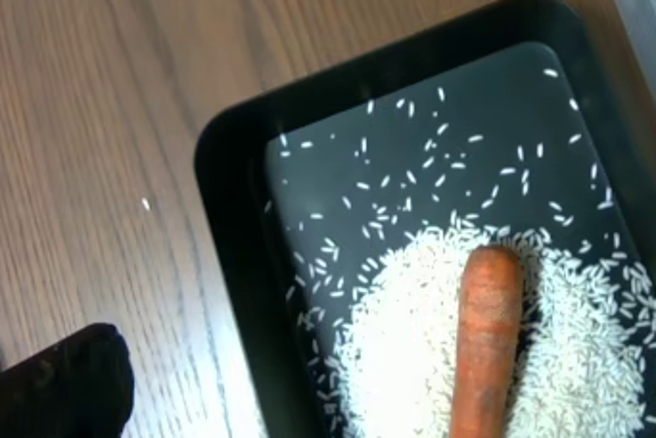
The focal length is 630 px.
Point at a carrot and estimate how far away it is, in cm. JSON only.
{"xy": [492, 291], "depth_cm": 26.6}
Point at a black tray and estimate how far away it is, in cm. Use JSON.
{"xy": [482, 56], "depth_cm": 31.0}
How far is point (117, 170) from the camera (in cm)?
33.8
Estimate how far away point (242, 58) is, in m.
0.335
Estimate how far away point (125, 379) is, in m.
0.097
